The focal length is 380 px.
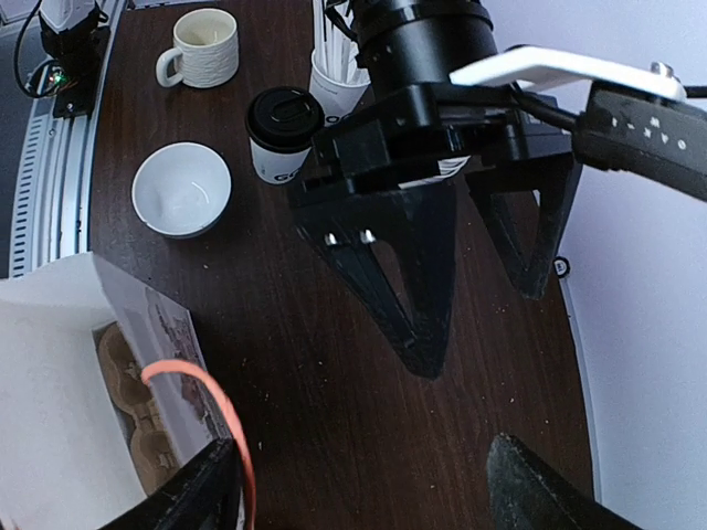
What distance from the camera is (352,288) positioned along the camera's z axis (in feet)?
0.473

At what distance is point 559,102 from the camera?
554 millimetres

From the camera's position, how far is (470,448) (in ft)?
1.515

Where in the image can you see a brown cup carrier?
(123, 377)

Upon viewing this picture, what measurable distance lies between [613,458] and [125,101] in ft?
3.291

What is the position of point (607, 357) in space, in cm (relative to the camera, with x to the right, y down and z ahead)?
(42.3, 16.2, 53.0)

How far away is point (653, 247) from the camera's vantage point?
1.428ft

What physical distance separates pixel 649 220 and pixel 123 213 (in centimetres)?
73.1

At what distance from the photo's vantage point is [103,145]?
1.392ft

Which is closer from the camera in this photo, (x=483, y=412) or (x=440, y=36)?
(x=440, y=36)

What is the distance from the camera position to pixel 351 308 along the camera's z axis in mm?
469

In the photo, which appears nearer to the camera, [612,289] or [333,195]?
[333,195]

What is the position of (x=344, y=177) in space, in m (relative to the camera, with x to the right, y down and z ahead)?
(-0.005, -0.031, 0.136)

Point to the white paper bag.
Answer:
(66,377)

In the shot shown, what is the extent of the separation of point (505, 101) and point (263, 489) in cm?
44.8

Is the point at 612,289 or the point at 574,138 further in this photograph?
the point at 612,289

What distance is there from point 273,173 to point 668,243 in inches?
21.94

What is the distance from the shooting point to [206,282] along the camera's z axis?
425mm

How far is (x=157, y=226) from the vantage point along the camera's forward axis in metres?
0.374
